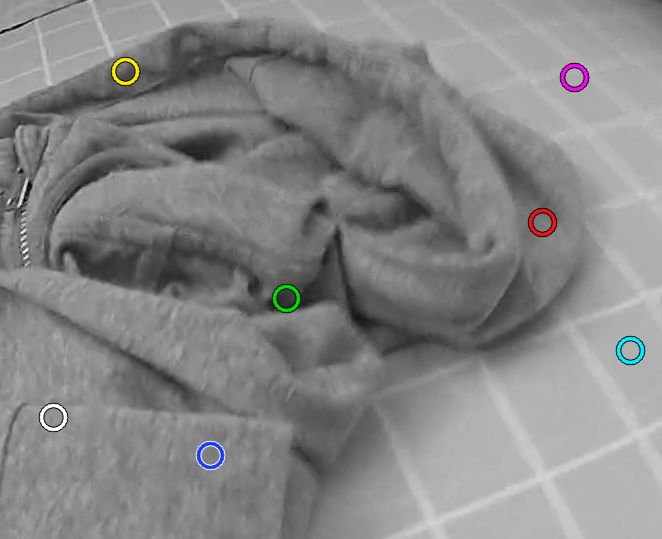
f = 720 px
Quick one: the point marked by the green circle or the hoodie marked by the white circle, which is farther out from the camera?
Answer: The farther one is the point marked by the green circle.
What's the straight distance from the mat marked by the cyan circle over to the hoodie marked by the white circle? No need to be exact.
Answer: Looks like 192 millimeters.
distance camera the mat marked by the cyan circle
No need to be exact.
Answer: Roughly 240 millimeters from the viewpoint.
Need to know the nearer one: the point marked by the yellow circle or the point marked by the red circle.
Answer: The point marked by the red circle sits closer.
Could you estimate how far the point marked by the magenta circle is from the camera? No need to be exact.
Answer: Maybe 358 millimeters.
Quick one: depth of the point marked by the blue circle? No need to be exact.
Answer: Somewhere near 153 millimeters.
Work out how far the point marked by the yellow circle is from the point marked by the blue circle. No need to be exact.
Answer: Somewhere around 244 millimeters.
